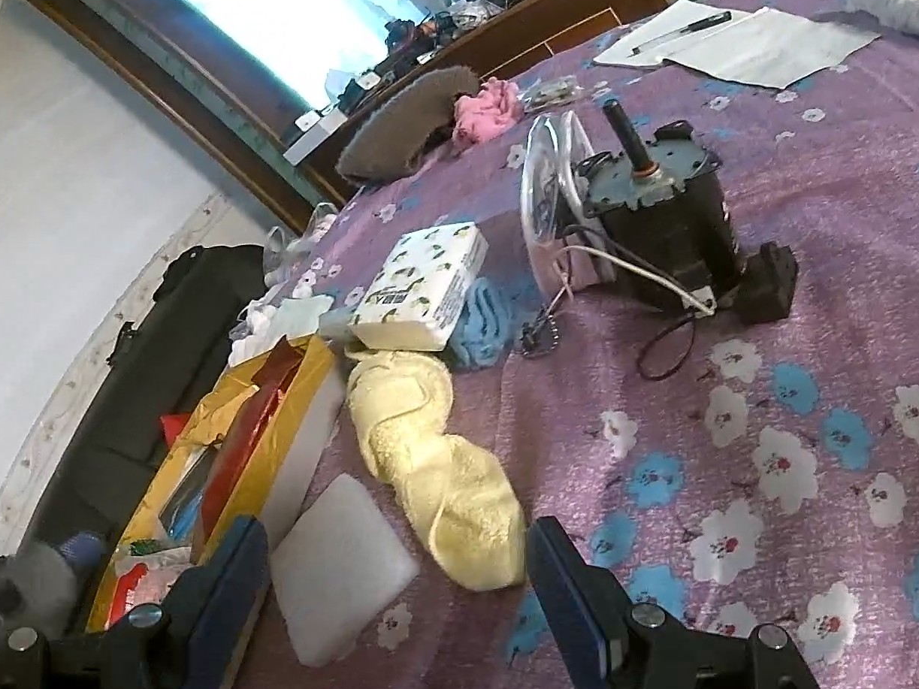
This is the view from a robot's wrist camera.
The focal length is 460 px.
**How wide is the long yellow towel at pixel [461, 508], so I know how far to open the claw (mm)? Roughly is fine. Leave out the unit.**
41

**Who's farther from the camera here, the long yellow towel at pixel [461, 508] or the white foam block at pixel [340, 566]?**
white foam block

